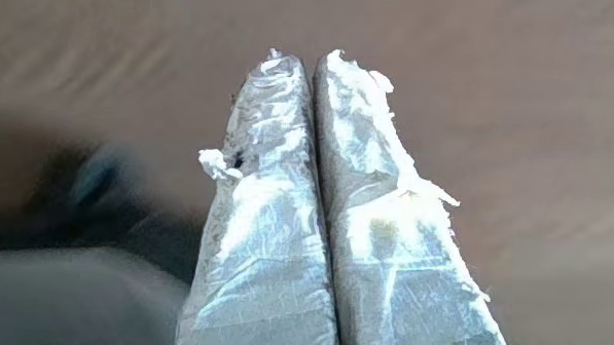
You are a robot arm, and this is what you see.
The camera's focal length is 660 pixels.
Pixel (52, 25) closer than 1600mm to the lens?
Answer: yes
Pixel (52, 25) from pixel (462, 4), distance, in mm?
Answer: around 414mm
Please tell me the depth of pixel (493, 10) as seen from the camera. Answer in mm.
Answer: around 608mm
What's the z-distance of pixel (462, 4) from the camera, in mm?
Answer: around 609mm
How far does pixel (201, 41) sit from pixel (514, 146), in mm?
Answer: around 324mm
Tell me if pixel (514, 146) is beyond 300mm from the camera.
Answer: yes
